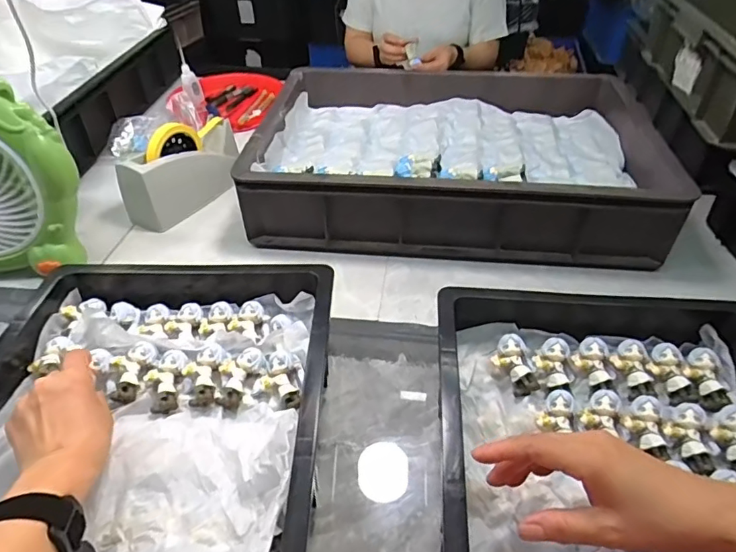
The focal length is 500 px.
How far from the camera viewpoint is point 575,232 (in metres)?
0.58

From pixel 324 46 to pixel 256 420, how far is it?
1.60 m

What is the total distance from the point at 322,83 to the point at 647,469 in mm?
725

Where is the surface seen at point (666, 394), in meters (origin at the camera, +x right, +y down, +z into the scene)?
(0.269, 0.107, 0.450)

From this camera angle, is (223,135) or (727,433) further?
(223,135)

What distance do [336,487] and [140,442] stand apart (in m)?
0.17

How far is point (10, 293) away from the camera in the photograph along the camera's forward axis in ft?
2.00

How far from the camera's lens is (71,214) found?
1.966 feet

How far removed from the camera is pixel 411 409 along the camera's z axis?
1.629ft

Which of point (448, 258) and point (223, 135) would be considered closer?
point (448, 258)

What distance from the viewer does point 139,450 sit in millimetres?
413

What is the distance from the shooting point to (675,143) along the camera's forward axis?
69.7cm

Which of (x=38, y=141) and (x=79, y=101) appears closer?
(x=38, y=141)

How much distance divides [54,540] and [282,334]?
0.812ft

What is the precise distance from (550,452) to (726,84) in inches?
18.83

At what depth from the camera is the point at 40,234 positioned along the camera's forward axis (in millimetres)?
596

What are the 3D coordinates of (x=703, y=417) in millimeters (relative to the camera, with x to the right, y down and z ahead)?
(273, 115, 406)

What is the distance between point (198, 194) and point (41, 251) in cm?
21.3

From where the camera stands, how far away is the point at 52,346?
46.7 cm

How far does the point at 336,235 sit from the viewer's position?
0.65m

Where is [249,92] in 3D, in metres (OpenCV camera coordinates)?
(-0.237, -0.367, 0.999)

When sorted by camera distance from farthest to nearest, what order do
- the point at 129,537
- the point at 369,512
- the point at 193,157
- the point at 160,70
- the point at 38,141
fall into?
the point at 160,70 → the point at 193,157 → the point at 38,141 → the point at 369,512 → the point at 129,537

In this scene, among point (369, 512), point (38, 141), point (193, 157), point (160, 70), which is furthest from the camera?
point (160, 70)
